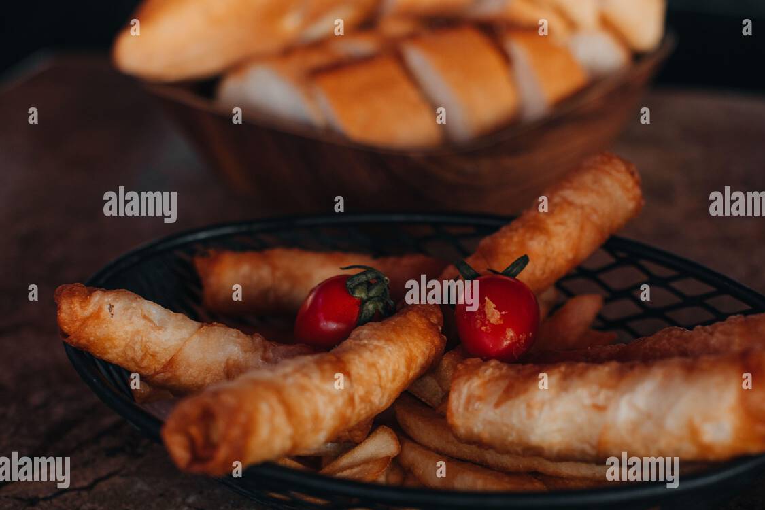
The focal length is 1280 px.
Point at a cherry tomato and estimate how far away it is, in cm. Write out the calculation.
Location: (342, 307)
Edges: (294, 335), (388, 279)
Apparent span = sqrt((388 - 294)^2 + (335 - 279)^2) = 109 px
True span: about 3.8 cm
Depth = focal length * true span / apparent span = 1280 * 3.8 / 109 = 44.6 cm
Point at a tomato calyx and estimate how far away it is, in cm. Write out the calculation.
Location: (506, 271)
Edges: (459, 270), (527, 265)
Apparent span = sqrt((527 - 459)^2 + (270 - 265)^2) = 68 px
True span: about 2.4 cm
Depth = focal length * true span / apparent span = 1280 * 2.4 / 68 = 45.2 cm
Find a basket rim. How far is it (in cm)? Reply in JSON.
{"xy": [429, 494], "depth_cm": 36.3}
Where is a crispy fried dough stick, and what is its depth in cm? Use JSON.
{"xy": [627, 406], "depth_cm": 38.4}
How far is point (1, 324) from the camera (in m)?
0.584
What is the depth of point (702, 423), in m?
0.374
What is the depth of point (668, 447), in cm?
38.0
